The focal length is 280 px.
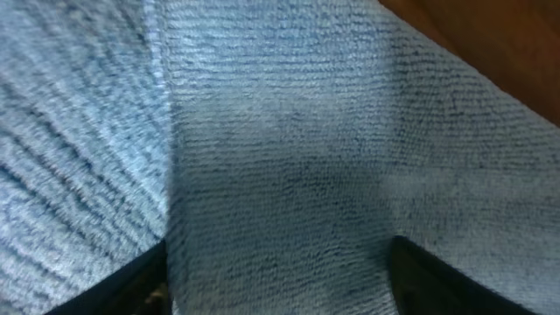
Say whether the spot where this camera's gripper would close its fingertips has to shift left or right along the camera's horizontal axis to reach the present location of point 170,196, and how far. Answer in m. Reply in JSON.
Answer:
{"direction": "left", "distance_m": 0.033}

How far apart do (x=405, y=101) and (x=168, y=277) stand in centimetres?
9.2

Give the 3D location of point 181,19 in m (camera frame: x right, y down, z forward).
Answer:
(-0.025, -0.036, 0.074)

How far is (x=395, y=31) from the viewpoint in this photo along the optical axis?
8.2 cm

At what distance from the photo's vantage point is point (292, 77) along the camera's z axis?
0.08 metres

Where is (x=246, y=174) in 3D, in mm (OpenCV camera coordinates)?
(-9, 5, 83)

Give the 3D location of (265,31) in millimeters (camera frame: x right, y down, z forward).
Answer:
(-3, -33, 76)

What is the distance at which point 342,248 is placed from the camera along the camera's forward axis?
9.2 centimetres

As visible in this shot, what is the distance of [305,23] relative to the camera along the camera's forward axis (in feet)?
0.25

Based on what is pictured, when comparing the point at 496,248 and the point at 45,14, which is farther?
the point at 496,248

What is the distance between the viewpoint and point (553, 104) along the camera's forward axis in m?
0.10

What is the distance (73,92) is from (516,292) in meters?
0.17

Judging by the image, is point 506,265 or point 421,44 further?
point 506,265

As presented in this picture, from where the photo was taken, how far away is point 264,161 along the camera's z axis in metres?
0.08

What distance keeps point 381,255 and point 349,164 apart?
35 millimetres

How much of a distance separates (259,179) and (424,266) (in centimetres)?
5.0

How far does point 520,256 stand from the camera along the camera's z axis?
105mm

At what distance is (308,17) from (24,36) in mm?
79

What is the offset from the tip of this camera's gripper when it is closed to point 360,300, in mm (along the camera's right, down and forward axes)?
(28, 14, 0)

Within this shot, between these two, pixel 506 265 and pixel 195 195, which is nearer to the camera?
pixel 195 195

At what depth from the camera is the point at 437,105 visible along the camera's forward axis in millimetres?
88

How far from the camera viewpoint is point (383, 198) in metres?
0.09

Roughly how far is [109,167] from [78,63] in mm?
32

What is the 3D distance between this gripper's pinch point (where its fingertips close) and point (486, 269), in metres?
0.08
